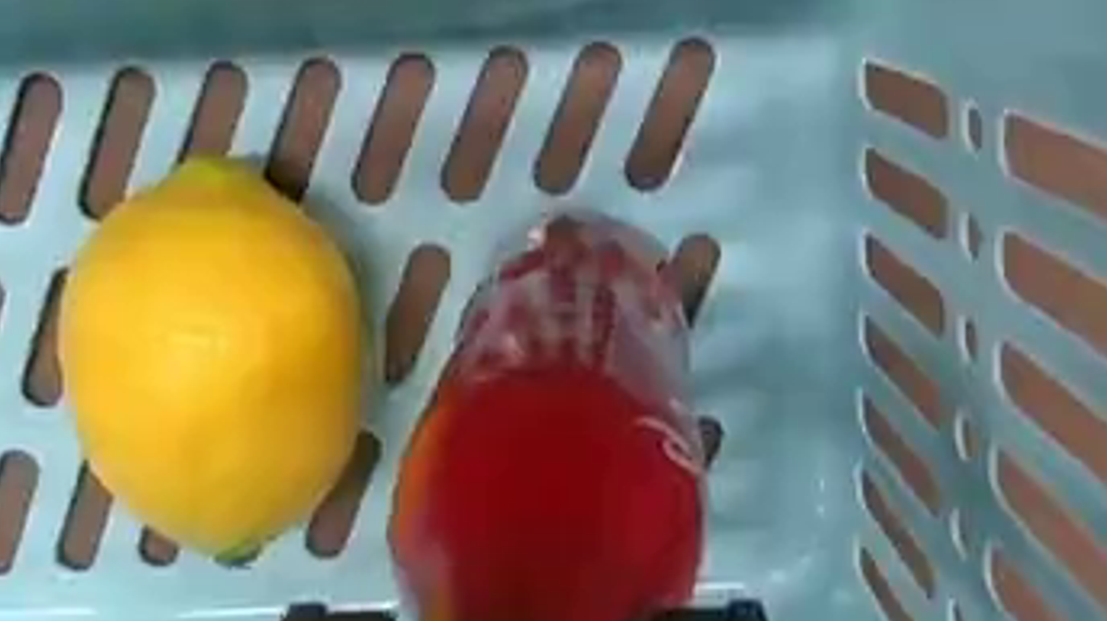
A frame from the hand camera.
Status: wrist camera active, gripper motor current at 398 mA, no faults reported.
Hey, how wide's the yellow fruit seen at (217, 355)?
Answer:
2.9 inches.
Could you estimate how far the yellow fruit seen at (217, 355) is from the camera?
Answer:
9.9 inches.
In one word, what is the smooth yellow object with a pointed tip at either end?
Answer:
Lemon
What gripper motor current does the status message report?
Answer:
398 mA
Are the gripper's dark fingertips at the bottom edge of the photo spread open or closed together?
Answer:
Spread open
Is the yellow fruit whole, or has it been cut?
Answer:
It is whole
